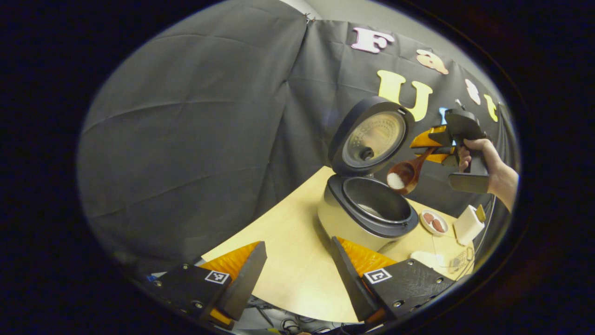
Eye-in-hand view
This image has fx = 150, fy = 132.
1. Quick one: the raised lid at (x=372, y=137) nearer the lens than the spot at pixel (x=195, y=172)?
yes
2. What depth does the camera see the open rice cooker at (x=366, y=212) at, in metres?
around 0.271 metres
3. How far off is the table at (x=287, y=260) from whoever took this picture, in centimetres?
around 28.7 centimetres
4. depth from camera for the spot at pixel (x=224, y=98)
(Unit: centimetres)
around 52.4 centimetres
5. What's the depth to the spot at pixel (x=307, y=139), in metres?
around 0.898 metres
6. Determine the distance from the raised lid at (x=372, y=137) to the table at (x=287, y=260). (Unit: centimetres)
around 41.3 centimetres
